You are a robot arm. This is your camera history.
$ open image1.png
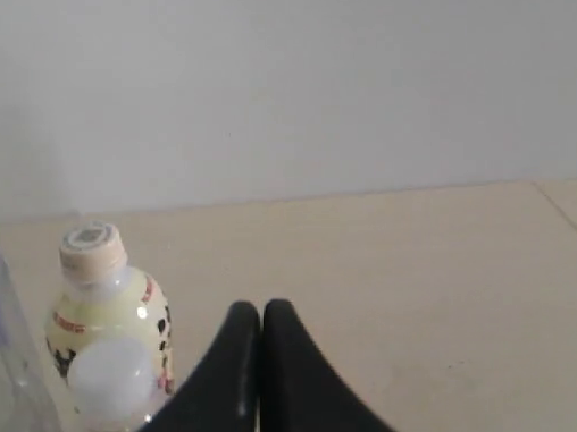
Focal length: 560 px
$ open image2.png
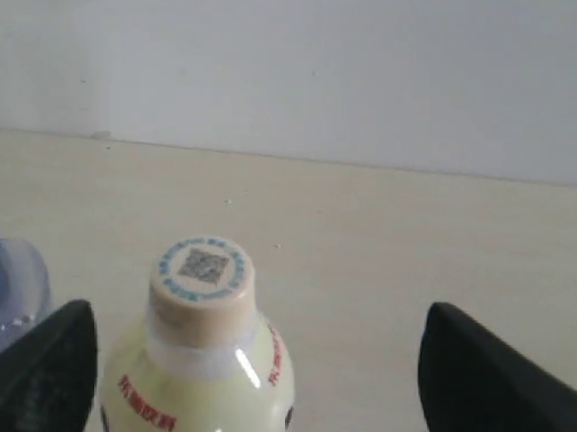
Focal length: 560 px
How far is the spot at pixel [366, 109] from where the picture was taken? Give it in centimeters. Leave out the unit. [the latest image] 54.4
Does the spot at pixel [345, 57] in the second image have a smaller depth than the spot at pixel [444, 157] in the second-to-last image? yes
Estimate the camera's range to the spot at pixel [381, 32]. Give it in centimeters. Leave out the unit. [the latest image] 49.0
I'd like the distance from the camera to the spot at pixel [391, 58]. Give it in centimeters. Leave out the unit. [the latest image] 50.7
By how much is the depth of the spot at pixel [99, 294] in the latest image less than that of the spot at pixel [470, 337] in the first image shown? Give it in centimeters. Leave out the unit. 8.4
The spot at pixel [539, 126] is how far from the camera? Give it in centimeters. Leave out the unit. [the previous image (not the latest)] 68.2
